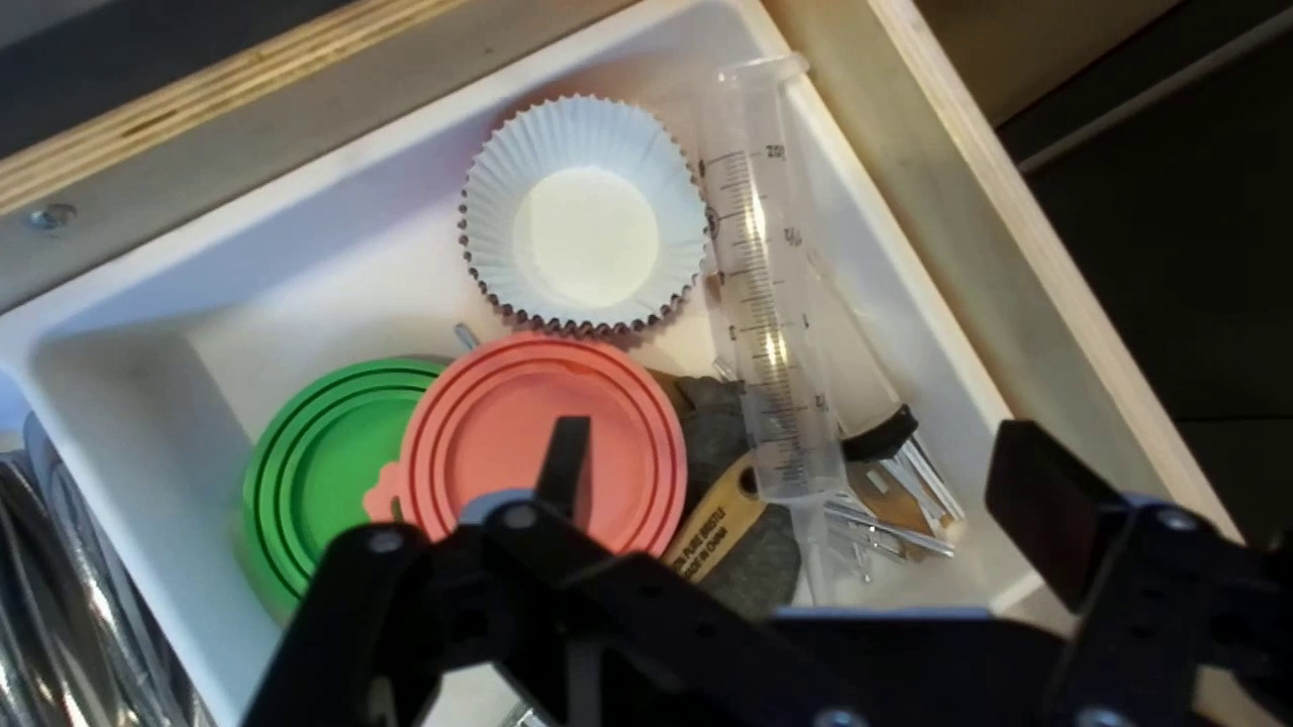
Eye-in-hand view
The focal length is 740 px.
Suppose this picture is shown in a mirrored, selfie-style preview. Does the green lid at 334,432 appear on the left or right side of the pink lid at 536,377?
A) left B) right
Answer:
B)
Suppose you stand behind the camera facing the same way. Which shoulder, left or right, is the green lid at 334,432 closer to?
A) left B) right
Answer:
A)
